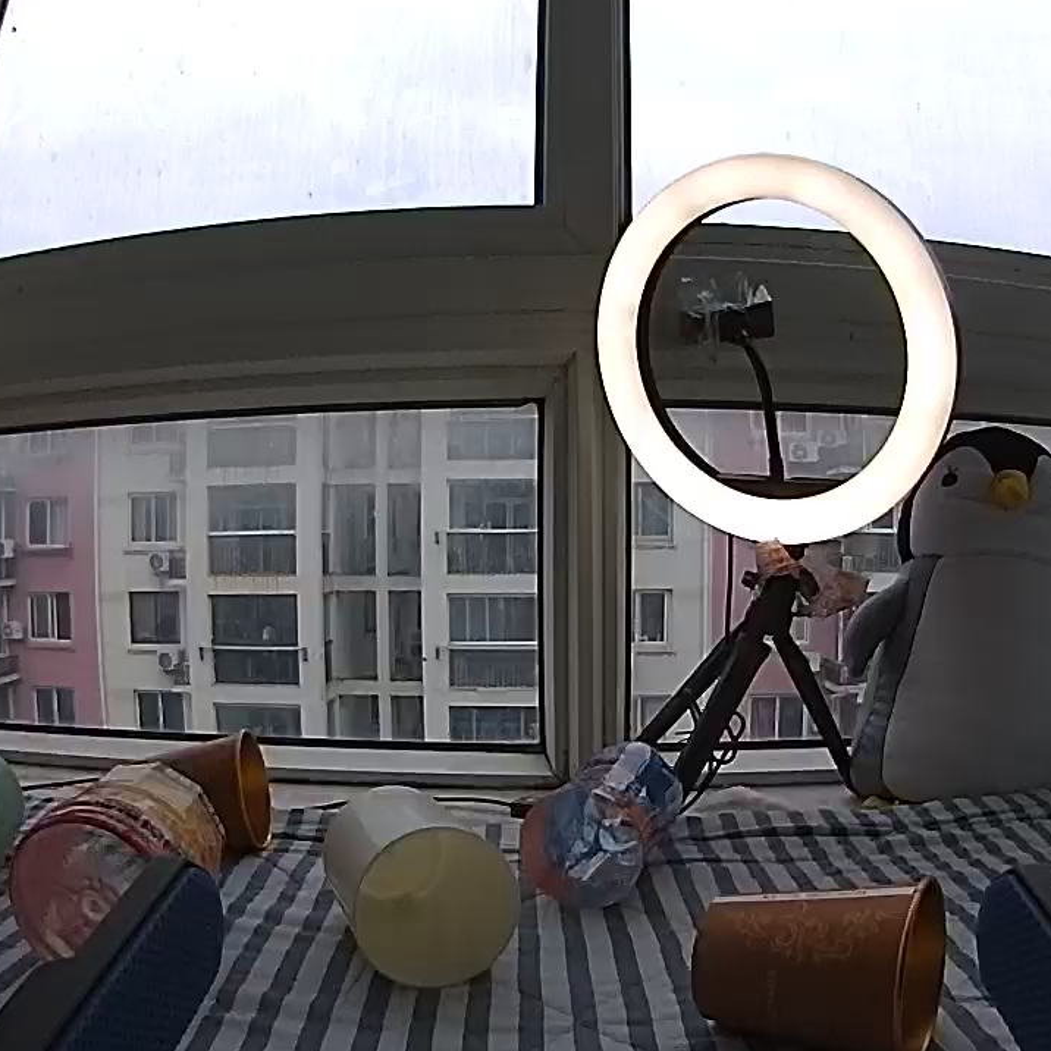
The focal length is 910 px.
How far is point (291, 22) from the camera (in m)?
0.652
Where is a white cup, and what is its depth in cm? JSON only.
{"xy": [424, 893], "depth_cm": 35.4}
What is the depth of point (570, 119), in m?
0.650
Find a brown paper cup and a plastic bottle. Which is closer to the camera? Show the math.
Brown paper cup: at (799, 966), depth ≈ 29.0 cm
Plastic bottle: at (587, 840), depth ≈ 44.5 cm
Comparison: 29.0 < 44.5
Closer: brown paper cup
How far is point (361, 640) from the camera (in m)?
0.747
